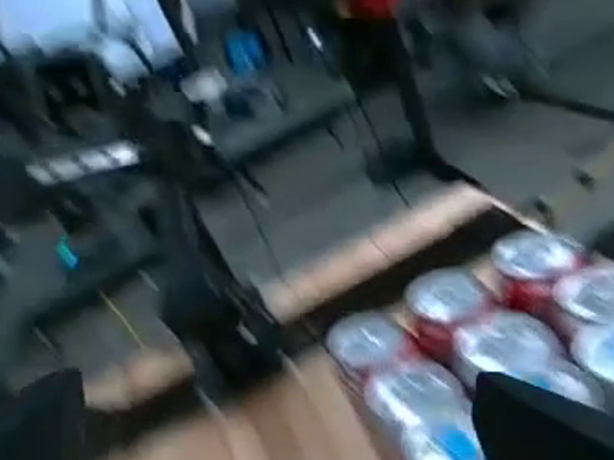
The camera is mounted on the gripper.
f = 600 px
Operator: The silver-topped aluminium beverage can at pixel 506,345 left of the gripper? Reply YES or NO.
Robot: NO
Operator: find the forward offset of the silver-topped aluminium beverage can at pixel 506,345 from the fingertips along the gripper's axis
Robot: The axial distance from the jaws to the silver-topped aluminium beverage can at pixel 506,345 is 0.248 m.
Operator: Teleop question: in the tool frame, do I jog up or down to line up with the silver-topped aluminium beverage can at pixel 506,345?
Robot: In the gripper's own frame, pointing straight at the silver-topped aluminium beverage can at pixel 506,345 requires the gripper to move down.
